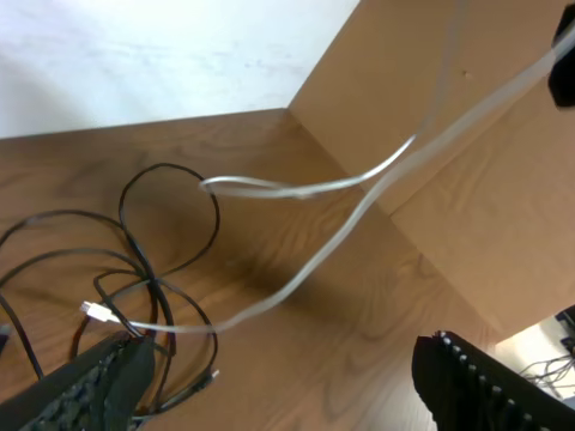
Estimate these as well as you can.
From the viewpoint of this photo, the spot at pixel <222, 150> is 790 mm away.
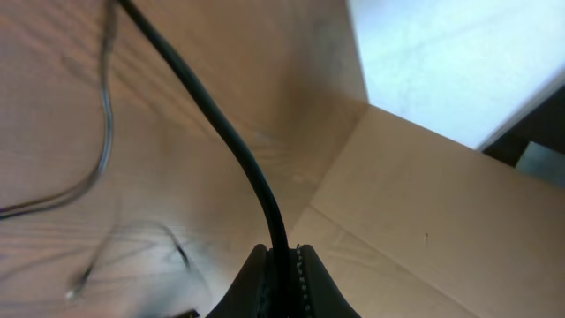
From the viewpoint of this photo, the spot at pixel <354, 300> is 894 mm away.
